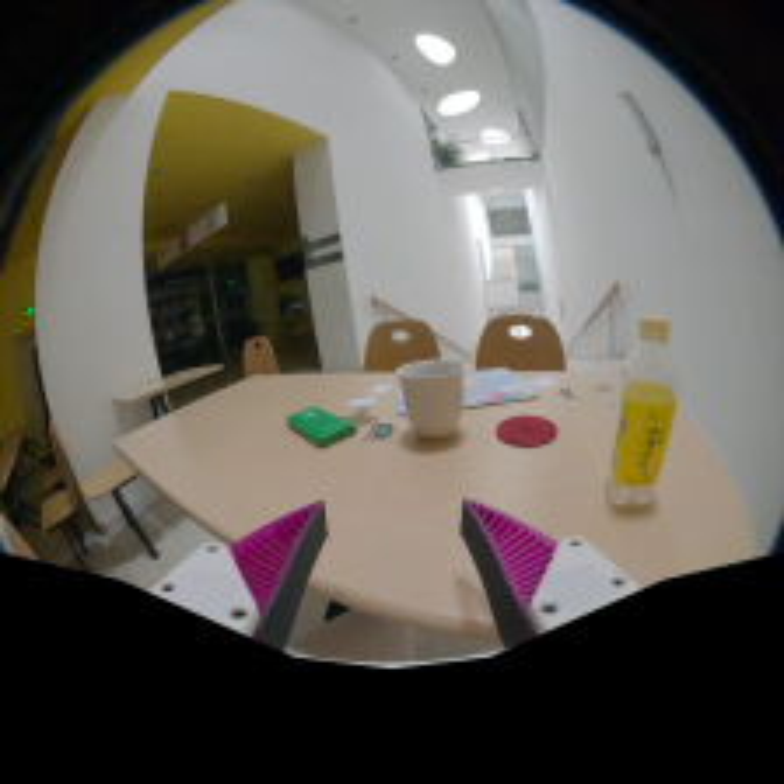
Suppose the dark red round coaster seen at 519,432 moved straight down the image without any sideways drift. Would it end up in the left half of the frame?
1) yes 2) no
2) no
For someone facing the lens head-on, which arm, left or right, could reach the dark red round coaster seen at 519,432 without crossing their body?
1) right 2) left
2) left
